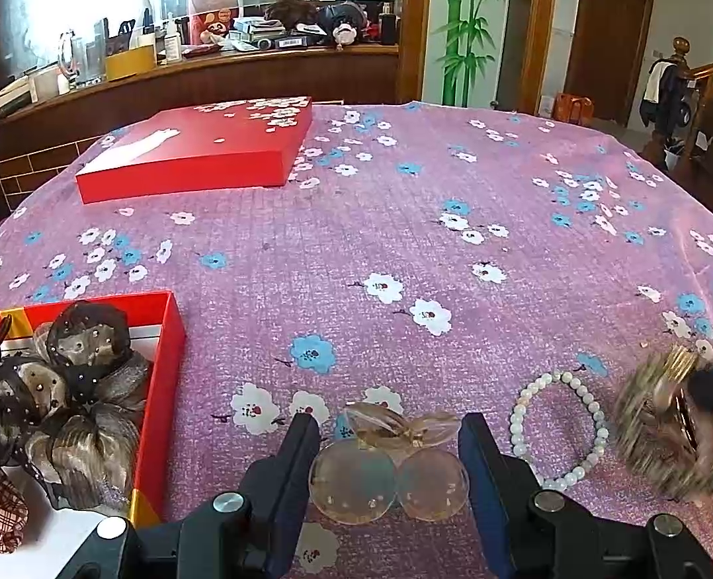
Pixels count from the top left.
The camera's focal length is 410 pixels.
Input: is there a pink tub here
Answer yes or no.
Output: No.
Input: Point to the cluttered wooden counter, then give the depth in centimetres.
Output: [235, 69], 65.7 centimetres
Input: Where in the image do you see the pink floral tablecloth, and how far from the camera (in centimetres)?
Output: [460, 287], 25.0 centimetres
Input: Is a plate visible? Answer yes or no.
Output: No.
